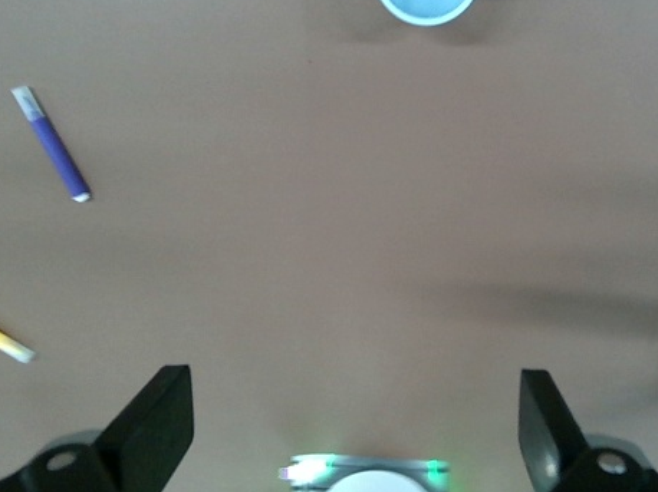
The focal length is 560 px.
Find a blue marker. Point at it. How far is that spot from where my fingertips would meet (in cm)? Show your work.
Where the fingertips would meet: pixel (362, 383), depth ≈ 16.4 cm
Blue marker: pixel (48, 136), depth ≈ 58.1 cm
Ahead = object depth - fingertip depth = 58.1 - 16.4 = 41.7 cm
Right of the fingertips ≈ -35.9 cm
Down from the fingertips ≈ -10.7 cm
Total distance = √(ahead² + right² + down²) = √(41.7² + (-35.9)² + (-10.7)²) = 56.1 cm
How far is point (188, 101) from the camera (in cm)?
57.8
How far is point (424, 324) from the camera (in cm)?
64.5
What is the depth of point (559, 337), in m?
0.648
